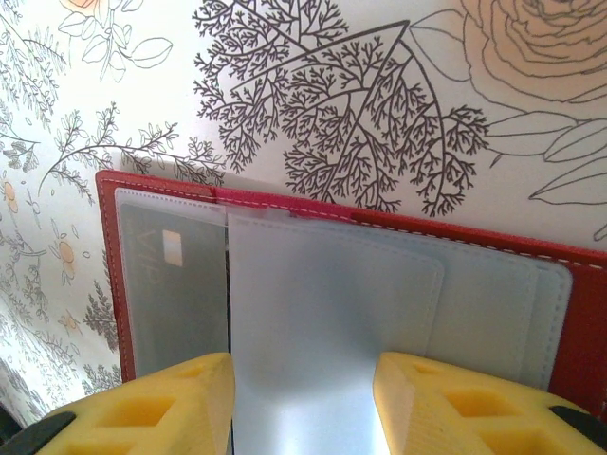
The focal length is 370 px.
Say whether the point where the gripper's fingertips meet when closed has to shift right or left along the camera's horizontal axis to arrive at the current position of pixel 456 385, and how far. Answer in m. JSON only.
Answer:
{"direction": "right", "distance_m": 0.028}

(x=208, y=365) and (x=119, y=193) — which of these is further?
(x=119, y=193)

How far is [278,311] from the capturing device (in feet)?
0.335

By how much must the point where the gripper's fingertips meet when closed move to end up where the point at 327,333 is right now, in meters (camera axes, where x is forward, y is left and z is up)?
(0.003, -0.004, 0.008)

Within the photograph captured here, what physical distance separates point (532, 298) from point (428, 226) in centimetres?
2.4

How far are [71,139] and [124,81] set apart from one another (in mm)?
48

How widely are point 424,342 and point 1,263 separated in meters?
0.270

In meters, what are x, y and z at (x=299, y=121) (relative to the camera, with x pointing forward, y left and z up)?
(0.093, 0.002, 0.026)

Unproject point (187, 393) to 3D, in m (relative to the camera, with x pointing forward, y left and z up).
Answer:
(0.070, 0.023, -0.032)

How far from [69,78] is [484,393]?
172 millimetres

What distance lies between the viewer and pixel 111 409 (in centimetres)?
6.5

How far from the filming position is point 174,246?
11.9 centimetres

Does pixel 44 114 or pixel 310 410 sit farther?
pixel 44 114

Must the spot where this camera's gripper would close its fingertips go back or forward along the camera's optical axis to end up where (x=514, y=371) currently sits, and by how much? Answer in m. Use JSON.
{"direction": "back", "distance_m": 0.020}

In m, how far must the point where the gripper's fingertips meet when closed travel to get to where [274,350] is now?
0.017

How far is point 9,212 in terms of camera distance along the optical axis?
0.682 ft

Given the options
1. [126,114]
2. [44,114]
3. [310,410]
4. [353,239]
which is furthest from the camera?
[44,114]

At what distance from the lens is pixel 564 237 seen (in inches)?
2.69

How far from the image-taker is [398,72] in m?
0.077

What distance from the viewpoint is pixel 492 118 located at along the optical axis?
7.0 cm

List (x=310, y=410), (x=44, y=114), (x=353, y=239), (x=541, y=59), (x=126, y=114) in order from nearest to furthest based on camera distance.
(x=541, y=59) < (x=353, y=239) < (x=310, y=410) < (x=126, y=114) < (x=44, y=114)

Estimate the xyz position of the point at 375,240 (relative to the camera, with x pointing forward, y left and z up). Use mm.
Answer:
(83, -15, -3)

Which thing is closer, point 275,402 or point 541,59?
point 541,59

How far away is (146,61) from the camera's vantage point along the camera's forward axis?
0.117 m

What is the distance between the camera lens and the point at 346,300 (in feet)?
0.298

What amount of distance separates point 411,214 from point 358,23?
0.141ft

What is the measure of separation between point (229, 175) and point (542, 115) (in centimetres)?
7.9
